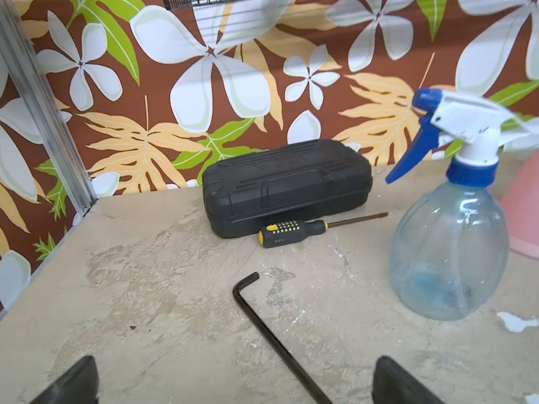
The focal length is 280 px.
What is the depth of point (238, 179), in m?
0.404
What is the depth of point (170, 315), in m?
0.315
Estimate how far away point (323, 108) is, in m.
0.514
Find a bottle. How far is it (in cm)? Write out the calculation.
Position in the image: (450, 244)
Endpoints: (418, 313), (483, 98)
Apparent size = √((483 - 418)² + (313 - 98)²) = 225 px
True size ≈ 18.3 cm
Depth = focal length × true size / apparent size = 280 × 18.3 / 225 = 22.8 cm
